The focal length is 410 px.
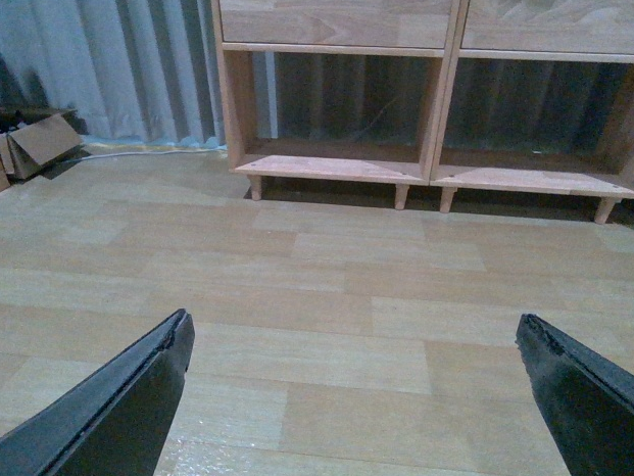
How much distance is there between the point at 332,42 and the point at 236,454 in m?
0.953

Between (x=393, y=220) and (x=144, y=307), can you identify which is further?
(x=393, y=220)

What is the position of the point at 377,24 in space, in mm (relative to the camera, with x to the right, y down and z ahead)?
(150, -534, 1016)

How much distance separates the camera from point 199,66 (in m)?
1.471

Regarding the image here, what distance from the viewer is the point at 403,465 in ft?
1.986

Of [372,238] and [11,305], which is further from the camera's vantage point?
[372,238]

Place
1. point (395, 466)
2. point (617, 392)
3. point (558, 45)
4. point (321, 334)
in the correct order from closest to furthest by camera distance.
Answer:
point (617, 392) → point (395, 466) → point (321, 334) → point (558, 45)

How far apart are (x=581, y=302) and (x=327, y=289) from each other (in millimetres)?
577

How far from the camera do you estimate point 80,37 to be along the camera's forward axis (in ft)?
4.663

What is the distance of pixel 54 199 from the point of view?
4.258ft

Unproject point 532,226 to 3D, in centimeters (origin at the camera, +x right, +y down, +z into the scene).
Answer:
(63.8, -3.5, 120.0)

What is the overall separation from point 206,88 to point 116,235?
2.282 ft

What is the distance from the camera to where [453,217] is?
124.1 centimetres

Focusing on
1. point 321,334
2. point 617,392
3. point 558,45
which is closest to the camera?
point 617,392

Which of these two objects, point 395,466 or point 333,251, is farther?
point 333,251

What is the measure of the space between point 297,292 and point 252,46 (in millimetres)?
655

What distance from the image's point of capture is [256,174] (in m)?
1.240

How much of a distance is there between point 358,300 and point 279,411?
0.320 m

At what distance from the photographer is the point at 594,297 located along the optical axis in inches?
36.68

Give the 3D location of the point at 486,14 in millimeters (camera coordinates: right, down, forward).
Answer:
(406, -535, 973)

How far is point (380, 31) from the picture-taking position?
1.025 metres

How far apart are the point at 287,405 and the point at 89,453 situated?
26.56 inches

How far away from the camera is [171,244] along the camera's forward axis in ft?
3.563
